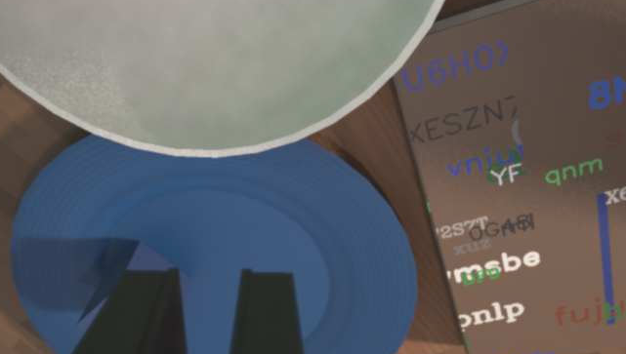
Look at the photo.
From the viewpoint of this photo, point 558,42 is 21.5 centimetres away.
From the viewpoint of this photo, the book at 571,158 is 24.1 centimetres away.
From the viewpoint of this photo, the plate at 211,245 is 29.2 centimetres away.
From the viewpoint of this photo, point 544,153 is 24.0 centimetres away.
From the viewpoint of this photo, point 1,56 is 18.0 centimetres away.
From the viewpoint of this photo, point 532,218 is 25.8 centimetres away.
